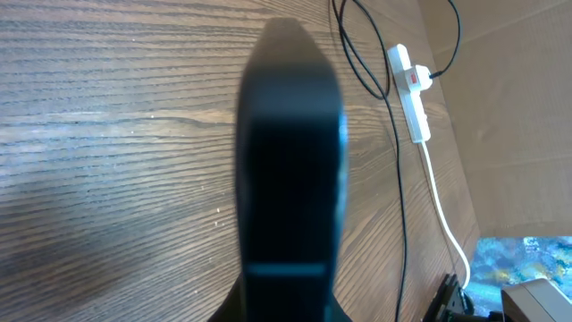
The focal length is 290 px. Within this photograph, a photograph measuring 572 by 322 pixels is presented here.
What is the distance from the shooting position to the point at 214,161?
0.796 feet

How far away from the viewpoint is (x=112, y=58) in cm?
19.8

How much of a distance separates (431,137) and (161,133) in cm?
66.3

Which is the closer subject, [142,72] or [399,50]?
[142,72]

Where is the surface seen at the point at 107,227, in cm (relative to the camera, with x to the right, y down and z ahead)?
(-11.0, 4.0, 17.7)

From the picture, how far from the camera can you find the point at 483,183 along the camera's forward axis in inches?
33.69

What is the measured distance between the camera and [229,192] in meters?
0.247

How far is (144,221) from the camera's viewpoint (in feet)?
0.633

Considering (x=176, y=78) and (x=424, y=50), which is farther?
(x=424, y=50)

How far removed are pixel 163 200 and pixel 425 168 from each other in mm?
577

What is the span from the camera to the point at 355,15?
0.518m

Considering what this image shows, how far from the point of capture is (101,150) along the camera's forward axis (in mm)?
183

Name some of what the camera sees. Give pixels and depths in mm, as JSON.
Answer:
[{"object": "strip", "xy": [414, 114], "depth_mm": 595}]

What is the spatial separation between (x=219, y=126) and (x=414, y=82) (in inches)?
18.22

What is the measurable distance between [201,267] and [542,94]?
93.6cm

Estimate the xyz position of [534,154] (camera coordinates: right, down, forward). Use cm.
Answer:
(67.0, -2.1, 77.5)

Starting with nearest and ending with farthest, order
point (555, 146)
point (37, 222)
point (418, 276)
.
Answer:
point (37, 222), point (418, 276), point (555, 146)

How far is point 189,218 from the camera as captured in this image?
217 mm
